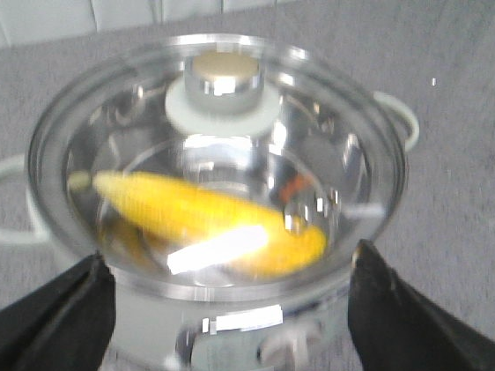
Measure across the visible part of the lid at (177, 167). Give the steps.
True size ≈ 23.0 cm
Edge pixels: (28, 167), (404, 167)
Size in pixels = 404 − 28 = 376 px
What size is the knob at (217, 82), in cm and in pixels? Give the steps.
True size ≈ 4.4 cm
Edge pixels: (185, 82), (263, 82)
Size in pixels = 263 − 185 = 78 px
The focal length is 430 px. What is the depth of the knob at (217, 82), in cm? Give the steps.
Depth = focal length × true size ÷ size in pixels = 430 × 4.4 ÷ 78 = 24.3 cm
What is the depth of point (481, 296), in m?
0.372
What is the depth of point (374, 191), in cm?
27.0
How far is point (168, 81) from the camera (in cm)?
34.6
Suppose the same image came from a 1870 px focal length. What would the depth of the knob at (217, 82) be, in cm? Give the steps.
Depth = focal length × true size ÷ size in pixels = 1870 × 4.4 ÷ 78 = 105.5 cm
